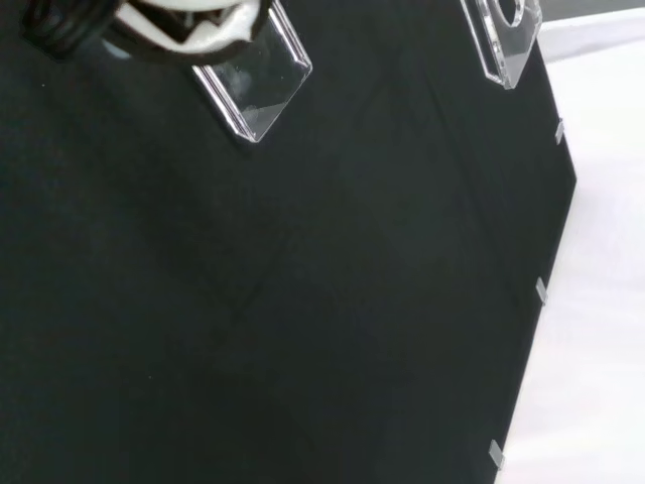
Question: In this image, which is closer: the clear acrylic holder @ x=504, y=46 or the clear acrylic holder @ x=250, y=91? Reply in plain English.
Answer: The clear acrylic holder @ x=504, y=46, it seems.

